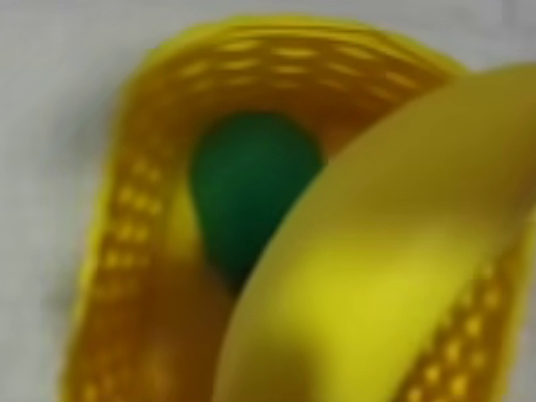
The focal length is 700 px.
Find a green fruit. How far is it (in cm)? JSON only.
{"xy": [242, 188], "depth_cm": 30.9}
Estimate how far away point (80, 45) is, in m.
0.34
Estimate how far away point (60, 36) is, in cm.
34.2
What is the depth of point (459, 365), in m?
0.32
